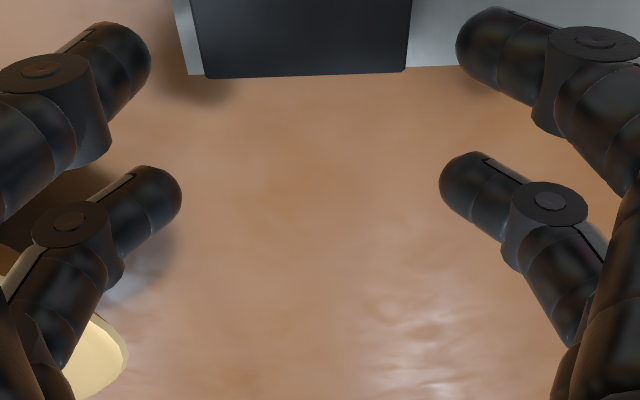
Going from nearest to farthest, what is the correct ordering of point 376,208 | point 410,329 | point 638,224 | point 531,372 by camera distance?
point 638,224 < point 376,208 < point 410,329 < point 531,372

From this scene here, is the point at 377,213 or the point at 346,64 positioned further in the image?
the point at 377,213

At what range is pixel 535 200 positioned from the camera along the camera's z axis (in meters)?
0.124

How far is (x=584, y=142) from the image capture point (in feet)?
0.306

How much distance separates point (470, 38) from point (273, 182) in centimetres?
10.0

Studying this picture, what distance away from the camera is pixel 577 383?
54mm

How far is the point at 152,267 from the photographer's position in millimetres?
236

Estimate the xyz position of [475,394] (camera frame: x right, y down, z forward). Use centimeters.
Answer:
(9.5, 11.8, 34.3)

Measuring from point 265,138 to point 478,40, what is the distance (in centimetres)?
8.7

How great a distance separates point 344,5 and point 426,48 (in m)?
0.034

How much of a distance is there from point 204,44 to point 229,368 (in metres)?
0.218

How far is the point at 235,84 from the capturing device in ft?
0.552

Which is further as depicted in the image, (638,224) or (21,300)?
(21,300)

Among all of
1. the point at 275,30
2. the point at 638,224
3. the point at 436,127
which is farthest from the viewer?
the point at 436,127

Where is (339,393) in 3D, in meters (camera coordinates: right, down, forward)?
(0.012, 0.115, 0.336)

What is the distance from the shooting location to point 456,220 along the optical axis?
0.219 m

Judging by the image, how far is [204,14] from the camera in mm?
127

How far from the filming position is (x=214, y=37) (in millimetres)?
132

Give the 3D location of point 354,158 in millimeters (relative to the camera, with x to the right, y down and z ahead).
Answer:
(12, -14, 193)

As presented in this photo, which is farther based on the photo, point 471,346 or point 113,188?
point 471,346

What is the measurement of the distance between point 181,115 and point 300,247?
78 mm

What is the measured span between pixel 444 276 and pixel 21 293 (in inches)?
7.08

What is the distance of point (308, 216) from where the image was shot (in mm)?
215
